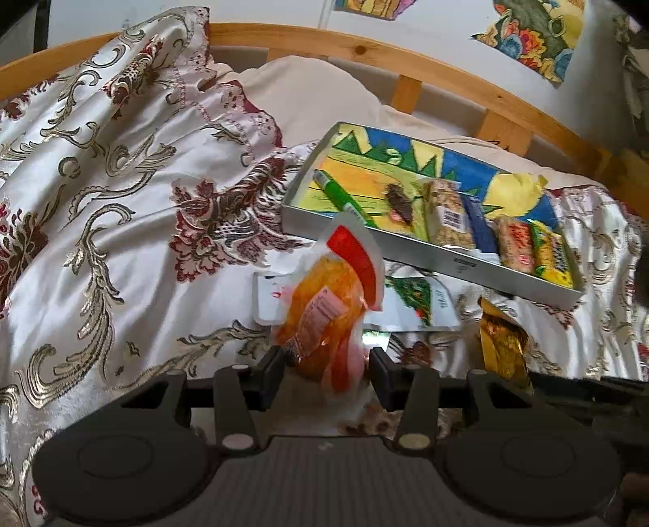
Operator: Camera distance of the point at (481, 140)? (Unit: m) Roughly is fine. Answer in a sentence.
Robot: Along the camera's viewing axis, the point at (481, 140) is 0.48 m out.
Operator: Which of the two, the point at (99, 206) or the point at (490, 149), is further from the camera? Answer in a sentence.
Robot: Looking at the point at (99, 206) and the point at (490, 149), the one further back is the point at (490, 149).
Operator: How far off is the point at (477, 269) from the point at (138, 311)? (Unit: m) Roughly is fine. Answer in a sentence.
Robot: A straight line from the point at (138, 311) to the point at (477, 269) would be 0.30 m long.
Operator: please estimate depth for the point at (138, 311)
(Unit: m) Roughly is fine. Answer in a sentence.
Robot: The distance between the camera and the point at (138, 311) comes out to 0.18 m.
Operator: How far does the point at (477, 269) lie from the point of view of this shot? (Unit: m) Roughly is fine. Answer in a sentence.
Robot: In camera coordinates, the point at (477, 269) has a depth of 0.27 m.
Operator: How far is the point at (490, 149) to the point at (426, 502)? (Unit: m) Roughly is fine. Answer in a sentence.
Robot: The distance from the point at (490, 149) to the point at (426, 502) is 0.58 m.
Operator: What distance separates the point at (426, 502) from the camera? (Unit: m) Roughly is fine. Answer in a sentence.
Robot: In camera coordinates, the point at (426, 502) has a depth of 0.04 m.
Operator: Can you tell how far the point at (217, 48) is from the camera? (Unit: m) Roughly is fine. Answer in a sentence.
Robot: The point at (217, 48) appears at a camera distance of 0.46 m.
